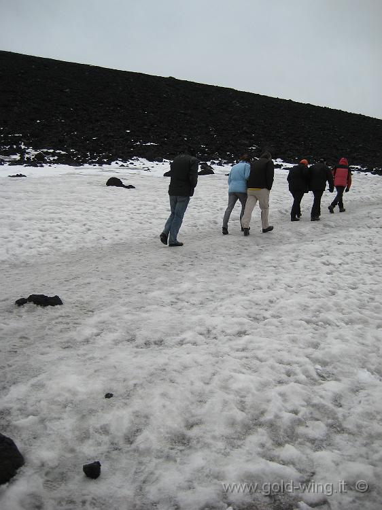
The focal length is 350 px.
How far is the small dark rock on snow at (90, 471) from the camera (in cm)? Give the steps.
Endpoints: (94, 460), (94, 479)
Physical size ~ 13.6 cm
Size in the image = 479 - 460 = 19 px
Depth = focal length * physical size / size in the image = 350 * 13.6 / 19 = 250.5 cm
